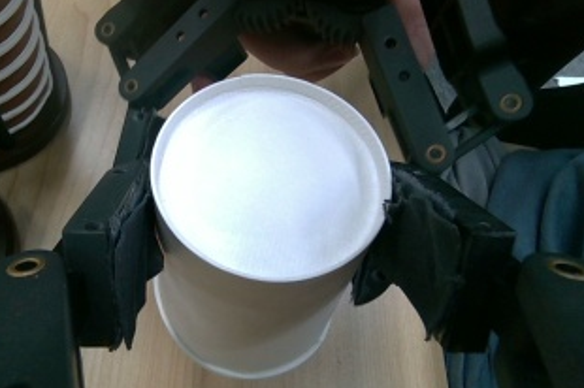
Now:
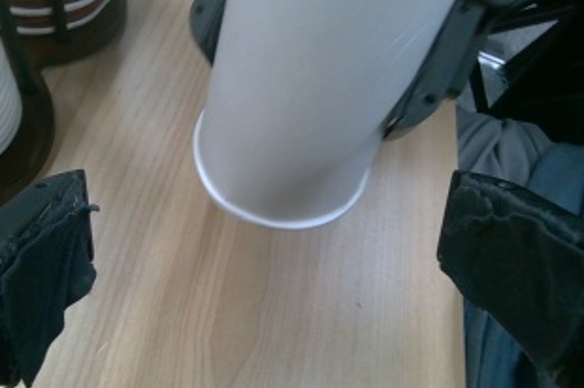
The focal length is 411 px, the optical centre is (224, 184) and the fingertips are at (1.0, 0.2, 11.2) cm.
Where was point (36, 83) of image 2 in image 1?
out of view
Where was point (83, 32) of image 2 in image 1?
[27, 134]
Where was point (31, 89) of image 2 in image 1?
out of view
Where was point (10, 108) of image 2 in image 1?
out of view
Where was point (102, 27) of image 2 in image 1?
[46, 123]
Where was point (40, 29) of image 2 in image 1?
out of view
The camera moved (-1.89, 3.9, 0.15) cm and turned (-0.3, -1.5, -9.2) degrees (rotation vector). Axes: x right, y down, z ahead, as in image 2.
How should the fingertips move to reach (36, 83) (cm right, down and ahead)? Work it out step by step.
Match in image 1: out of view, so can't triangulate
Depth: about 21.1 cm
Right of the camera = (x - centre x) * depth / focal length = (36 - 224) * 21.1 / 411 = -9.7 cm
Down from the camera = (y - centre y) * depth / focal length = (83 - 184) * 21.1 / 411 = -5.2 cm
Offset = (right, down, depth) - fingertips = (-9.7, -5.2, 21.1) - (1.0, 0.2, 11.2) = (-10.7, -5.4, 9.9) cm
If I closed now, would that point be between the fingertips? no
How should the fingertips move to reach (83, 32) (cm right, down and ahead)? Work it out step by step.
Match in image 1: (27, 134)
Lens distortion: small
With the camera's turn undone = (27, 134) rotated by (0.3, 1.5, 9.2) degrees = (50, 103)
Parallax in y = 103 - 32 = 71 px
Pixels from centre = 103 - 184 = -81 px
Depth = (focal length * move down - pixels from centre * move ahead) / parallax = (411 * 3.9 - (-81) * 0.15) / 71 = (1602.9 - (-12.15)) / 71 = 1615.05 / 71 = 22.7 cm
Right of the camera = (x - centre x) * depth / focal length = (83 - 224) * 22.7 / 411 = -7.8 cm
Down from the camera = (y - centre y) * depth / focal length = (32 - 184) * 22.7 / 411 = -8.4 cm
Offset = (right, down, depth) - fingertips = (-7.8, -8.4, 22.7) - (1.0, 0.2, 11.2) = (-8.8, -8.6, 11.5) cm
If I closed now, would that point be between the fingertips? no
